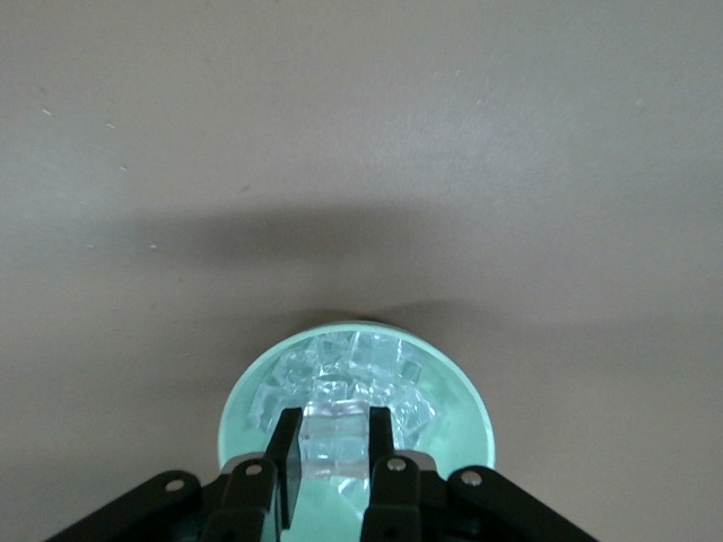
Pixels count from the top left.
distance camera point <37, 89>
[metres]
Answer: about 0.243 m
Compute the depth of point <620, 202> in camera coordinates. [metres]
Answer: about 0.238 m
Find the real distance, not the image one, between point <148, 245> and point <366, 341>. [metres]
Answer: about 0.141 m
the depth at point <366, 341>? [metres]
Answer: about 0.231 m
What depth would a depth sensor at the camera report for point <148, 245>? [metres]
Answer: about 0.257 m
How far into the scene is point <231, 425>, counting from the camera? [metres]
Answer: about 0.227 m
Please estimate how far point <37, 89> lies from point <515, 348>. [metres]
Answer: about 0.310 m
